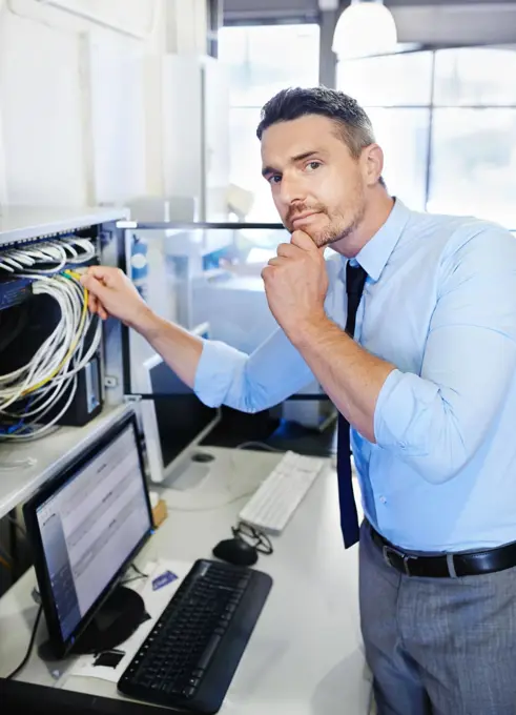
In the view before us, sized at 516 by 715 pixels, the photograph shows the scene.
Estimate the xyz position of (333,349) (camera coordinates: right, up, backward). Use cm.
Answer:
(10, 1, -86)

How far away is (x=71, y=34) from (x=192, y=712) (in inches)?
60.8

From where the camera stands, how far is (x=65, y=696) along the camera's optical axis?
108cm

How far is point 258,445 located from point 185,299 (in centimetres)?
53

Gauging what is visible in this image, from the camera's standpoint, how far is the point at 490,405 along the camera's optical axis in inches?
32.2

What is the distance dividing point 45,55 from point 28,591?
3.96 ft

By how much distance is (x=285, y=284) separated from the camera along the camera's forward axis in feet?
3.11

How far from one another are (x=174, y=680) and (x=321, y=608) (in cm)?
35

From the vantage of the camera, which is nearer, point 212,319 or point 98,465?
point 98,465

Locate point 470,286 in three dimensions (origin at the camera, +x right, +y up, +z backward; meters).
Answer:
(0.27, 0.09, -0.87)

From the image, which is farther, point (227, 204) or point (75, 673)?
point (227, 204)

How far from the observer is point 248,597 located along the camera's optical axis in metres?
1.36

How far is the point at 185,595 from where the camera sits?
1355 millimetres

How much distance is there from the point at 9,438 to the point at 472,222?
0.80 m

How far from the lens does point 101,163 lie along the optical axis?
74.0 inches

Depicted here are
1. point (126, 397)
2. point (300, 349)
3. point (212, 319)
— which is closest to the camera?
point (300, 349)

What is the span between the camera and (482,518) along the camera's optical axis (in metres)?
1.00

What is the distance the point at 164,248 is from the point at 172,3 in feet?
3.17

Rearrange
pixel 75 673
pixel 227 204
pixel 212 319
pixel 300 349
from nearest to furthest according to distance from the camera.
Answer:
pixel 300 349 → pixel 75 673 → pixel 212 319 → pixel 227 204

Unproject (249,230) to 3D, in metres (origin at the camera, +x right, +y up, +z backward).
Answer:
(-0.02, 0.32, -1.70)

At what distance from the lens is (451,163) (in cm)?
389

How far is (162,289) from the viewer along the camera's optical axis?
200 centimetres
